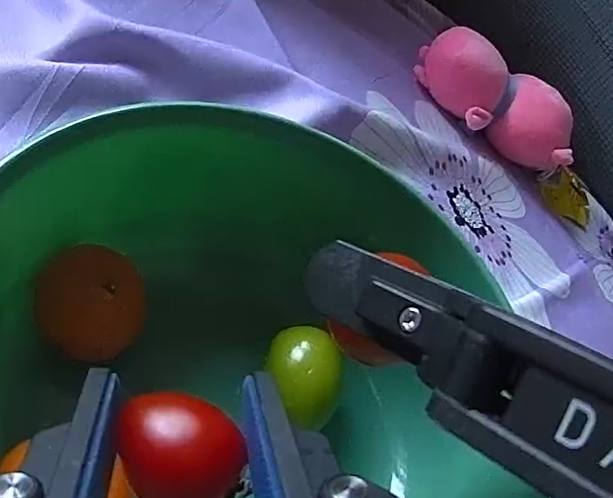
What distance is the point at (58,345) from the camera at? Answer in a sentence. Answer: The image puts the point at (58,345) at a depth of 16.8 cm.
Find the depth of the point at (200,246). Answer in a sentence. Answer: The distance between the lens and the point at (200,246) is 22.5 cm.
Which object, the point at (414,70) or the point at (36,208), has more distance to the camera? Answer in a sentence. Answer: Between the point at (414,70) and the point at (36,208), the greater distance from the camera belongs to the point at (414,70).
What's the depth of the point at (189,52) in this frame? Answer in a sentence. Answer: The depth of the point at (189,52) is 29.4 cm.
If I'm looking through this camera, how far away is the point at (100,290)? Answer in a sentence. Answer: The point at (100,290) lies at roughly 17.1 cm from the camera.
